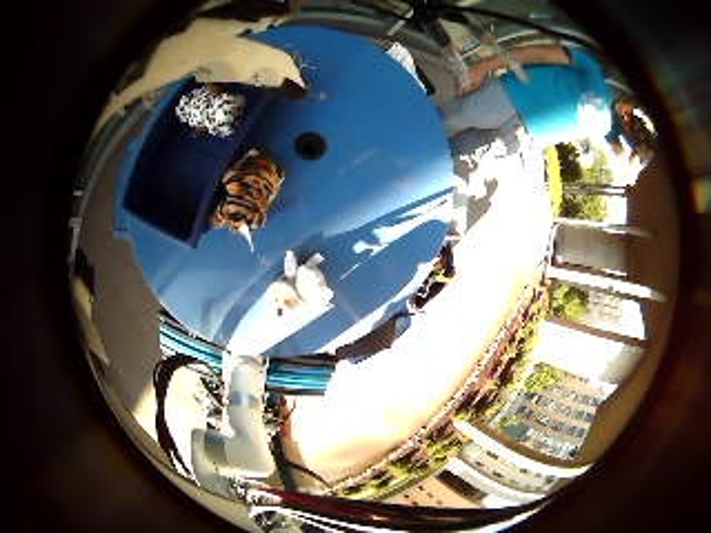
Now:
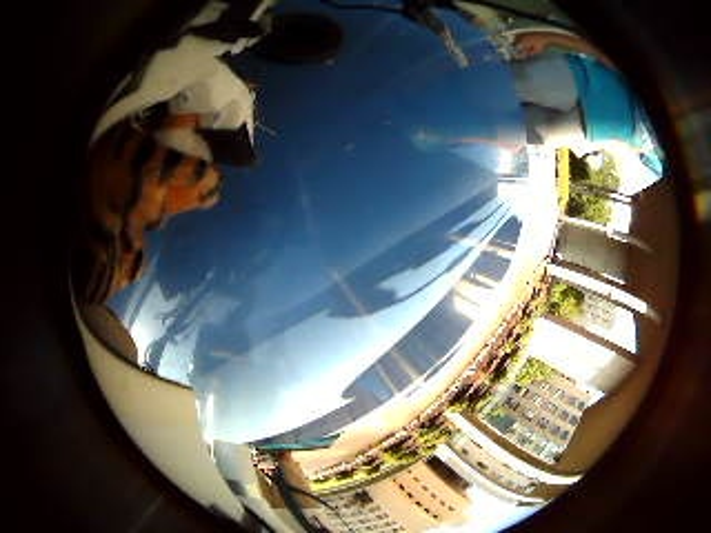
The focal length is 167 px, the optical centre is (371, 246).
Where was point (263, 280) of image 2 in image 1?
[305, 226]
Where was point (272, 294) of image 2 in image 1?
[307, 231]
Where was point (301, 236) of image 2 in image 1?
[317, 213]
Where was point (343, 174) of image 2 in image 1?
[329, 195]
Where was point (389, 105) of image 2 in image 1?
[344, 170]
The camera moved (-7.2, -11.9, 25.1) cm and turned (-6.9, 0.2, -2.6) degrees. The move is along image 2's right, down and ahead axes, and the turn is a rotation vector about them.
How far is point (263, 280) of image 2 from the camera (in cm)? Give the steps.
In image 1: (305, 226)
Lens distortion: too large to triangulate
Estimated depth ≈ 10.1 cm
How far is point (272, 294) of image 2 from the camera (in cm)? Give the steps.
In image 1: (307, 231)
Lens distortion: too large to triangulate
Estimated depth ≈ 10.6 cm
